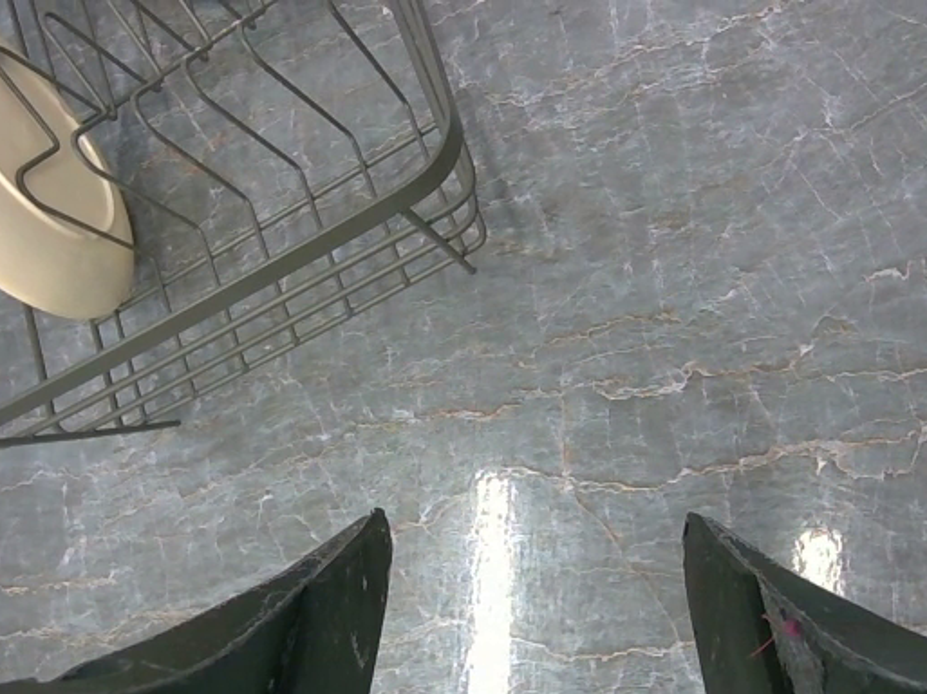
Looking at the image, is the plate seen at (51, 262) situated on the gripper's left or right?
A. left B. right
A
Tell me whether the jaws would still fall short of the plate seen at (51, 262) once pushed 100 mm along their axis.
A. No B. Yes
B
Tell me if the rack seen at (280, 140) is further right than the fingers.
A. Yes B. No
B
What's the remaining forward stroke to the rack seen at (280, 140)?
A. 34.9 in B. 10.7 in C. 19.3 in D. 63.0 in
B
